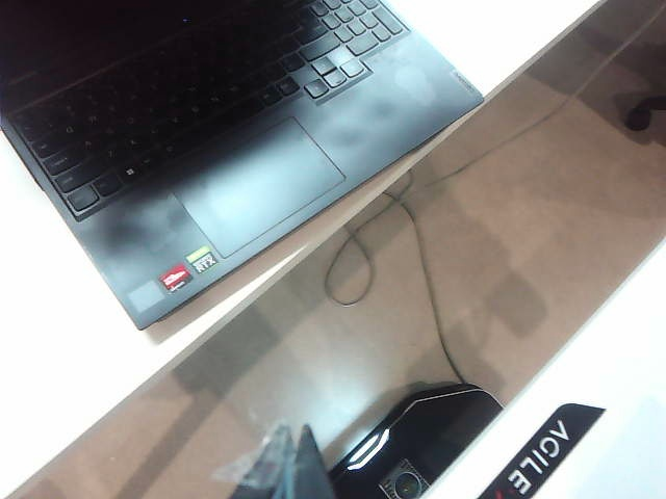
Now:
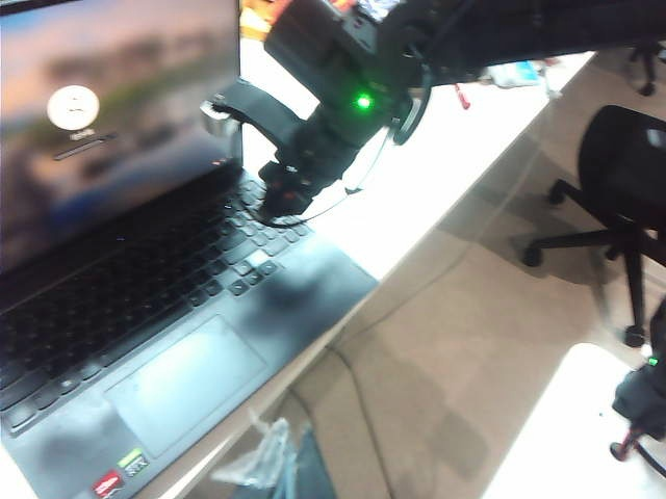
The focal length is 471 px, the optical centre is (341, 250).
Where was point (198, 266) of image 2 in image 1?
[271, 59]
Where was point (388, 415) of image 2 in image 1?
[448, 269]
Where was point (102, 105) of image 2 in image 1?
out of view
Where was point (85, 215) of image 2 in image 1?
out of view
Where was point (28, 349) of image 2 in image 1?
[89, 132]
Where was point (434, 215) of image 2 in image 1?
[560, 25]
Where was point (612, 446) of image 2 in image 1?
out of view
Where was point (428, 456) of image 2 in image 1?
[483, 312]
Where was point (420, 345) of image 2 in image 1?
[492, 204]
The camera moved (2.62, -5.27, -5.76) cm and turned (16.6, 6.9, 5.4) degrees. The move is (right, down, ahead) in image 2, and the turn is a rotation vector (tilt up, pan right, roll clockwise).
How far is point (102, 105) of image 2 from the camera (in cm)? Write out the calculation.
Match in image 1: out of view, so can't triangulate
Estimated depth ≈ 41.2 cm
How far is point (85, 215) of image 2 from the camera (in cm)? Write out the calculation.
Match in image 1: out of view, so can't triangulate
Estimated depth ≈ 47.1 cm
